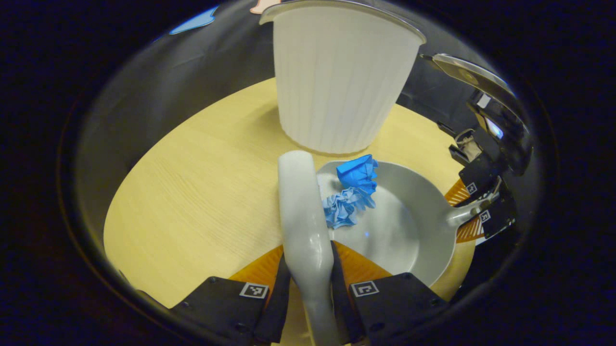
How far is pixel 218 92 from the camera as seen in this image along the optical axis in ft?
1.09

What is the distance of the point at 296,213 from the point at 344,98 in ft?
0.48

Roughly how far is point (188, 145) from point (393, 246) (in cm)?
39.0

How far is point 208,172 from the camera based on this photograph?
203mm

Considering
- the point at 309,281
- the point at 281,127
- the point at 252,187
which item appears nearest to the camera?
the point at 309,281

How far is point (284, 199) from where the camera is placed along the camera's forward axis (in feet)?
0.42

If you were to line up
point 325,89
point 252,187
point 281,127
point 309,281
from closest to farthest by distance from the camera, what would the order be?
point 309,281 < point 325,89 < point 252,187 < point 281,127

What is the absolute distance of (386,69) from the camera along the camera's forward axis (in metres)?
0.10

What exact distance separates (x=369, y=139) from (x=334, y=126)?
0.07m

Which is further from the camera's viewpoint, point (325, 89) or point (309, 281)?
point (325, 89)

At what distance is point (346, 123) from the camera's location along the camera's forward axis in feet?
0.60

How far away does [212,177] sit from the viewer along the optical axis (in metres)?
0.20

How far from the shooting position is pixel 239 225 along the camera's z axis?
0.536ft

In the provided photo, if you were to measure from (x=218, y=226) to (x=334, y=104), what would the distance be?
0.715ft

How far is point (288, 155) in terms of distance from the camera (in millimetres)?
149

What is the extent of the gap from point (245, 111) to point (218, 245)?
1.038 feet

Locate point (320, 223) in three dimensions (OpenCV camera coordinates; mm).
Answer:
(10, 42, 115)

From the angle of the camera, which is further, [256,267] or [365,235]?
[365,235]

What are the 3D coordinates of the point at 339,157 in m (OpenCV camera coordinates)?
(0.050, -0.034, 0.241)

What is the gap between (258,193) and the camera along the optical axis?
0.19 m

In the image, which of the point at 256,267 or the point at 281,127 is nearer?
the point at 256,267

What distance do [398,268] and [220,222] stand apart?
23.2 cm

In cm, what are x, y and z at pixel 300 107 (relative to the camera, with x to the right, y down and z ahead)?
(-0.9, -10.1, 17.9)
